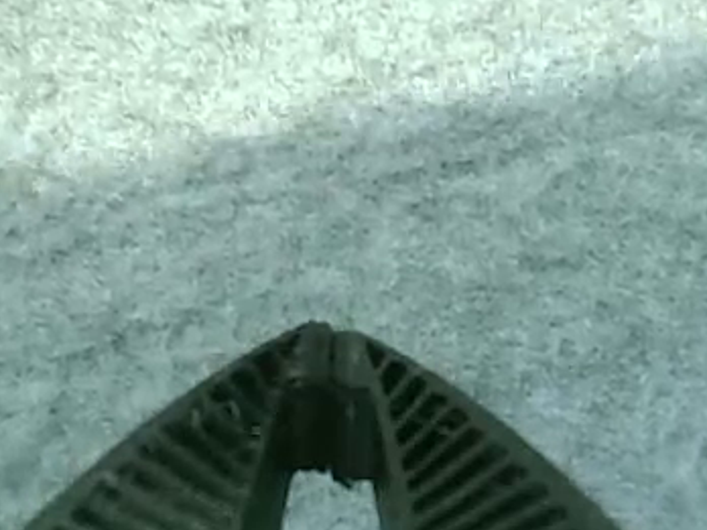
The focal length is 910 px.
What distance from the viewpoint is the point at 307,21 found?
0.18m

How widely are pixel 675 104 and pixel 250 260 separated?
8.9 centimetres

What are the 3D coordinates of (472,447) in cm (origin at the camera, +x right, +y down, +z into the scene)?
(1.3, 2.0, 10.4)

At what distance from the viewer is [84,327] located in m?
0.18

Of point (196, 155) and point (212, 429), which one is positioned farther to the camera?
point (196, 155)

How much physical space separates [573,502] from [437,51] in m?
0.11

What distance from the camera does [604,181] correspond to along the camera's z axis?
175 millimetres

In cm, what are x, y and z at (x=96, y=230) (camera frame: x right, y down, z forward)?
(-5.0, -0.7, 18.0)

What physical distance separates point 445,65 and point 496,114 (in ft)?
0.05

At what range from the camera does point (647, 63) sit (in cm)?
17.9

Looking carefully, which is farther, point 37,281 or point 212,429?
point 37,281

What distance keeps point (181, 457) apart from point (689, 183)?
11.6 centimetres

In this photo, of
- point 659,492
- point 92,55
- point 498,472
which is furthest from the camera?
point 92,55

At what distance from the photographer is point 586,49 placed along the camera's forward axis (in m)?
0.18

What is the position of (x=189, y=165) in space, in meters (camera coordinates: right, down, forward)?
(-0.032, -0.020, 0.181)

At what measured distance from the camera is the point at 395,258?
0.17m

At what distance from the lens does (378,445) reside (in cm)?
10.9

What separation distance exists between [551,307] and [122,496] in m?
0.10

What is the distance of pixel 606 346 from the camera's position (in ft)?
0.56

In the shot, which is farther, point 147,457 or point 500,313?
point 500,313

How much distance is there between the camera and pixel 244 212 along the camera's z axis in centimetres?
17.9

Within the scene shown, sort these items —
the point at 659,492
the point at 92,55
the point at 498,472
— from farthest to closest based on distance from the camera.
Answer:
1. the point at 92,55
2. the point at 659,492
3. the point at 498,472

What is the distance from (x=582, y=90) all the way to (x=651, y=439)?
0.222 feet
